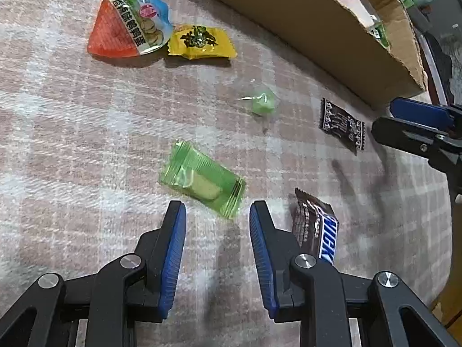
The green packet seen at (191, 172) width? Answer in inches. 0.9 inches
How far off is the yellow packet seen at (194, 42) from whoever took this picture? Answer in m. 0.155 metres
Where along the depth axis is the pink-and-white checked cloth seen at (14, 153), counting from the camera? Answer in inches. 3.9 inches
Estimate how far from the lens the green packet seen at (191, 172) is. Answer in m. 0.141 metres
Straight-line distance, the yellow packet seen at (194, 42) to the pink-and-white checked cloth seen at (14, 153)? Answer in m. 0.114 metres
